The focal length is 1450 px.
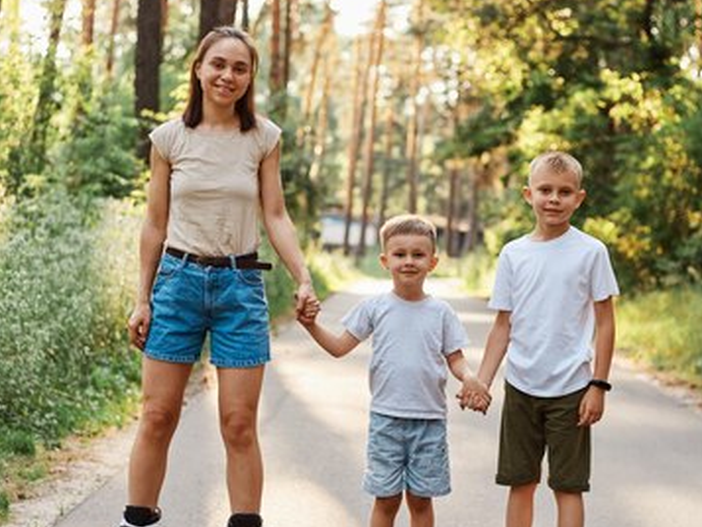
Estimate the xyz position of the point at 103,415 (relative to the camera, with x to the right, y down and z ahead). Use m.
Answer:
(-1.79, 1.10, 10.58)

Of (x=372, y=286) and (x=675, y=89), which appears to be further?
(x=372, y=286)

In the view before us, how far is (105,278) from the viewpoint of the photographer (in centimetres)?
1338

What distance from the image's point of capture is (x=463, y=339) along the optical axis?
5.71 m

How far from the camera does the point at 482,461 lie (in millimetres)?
9847

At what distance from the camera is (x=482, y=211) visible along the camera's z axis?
137 feet

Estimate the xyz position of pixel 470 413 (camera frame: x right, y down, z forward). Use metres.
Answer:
(1.04, 1.30, 12.55)

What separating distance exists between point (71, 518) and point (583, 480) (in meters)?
2.93

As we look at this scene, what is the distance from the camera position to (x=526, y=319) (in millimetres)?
5606

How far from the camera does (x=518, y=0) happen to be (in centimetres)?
2830

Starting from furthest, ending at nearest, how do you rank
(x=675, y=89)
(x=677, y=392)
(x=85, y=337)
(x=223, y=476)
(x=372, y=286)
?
(x=372, y=286) > (x=675, y=89) > (x=677, y=392) > (x=85, y=337) > (x=223, y=476)

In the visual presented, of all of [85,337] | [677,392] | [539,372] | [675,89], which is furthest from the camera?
[675,89]

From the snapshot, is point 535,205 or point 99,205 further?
point 99,205

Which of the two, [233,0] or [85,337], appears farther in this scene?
[233,0]

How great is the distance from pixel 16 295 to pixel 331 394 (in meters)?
4.36

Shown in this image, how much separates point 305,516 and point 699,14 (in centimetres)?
2144

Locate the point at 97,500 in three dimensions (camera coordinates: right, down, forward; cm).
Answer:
(-135, 127, 782)

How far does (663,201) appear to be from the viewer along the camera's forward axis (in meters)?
24.8

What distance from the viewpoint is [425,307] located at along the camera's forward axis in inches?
223

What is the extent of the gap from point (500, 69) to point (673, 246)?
6.31 m

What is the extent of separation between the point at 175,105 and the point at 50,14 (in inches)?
188

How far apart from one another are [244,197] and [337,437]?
17.1 feet

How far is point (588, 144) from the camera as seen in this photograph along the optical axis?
28150 mm
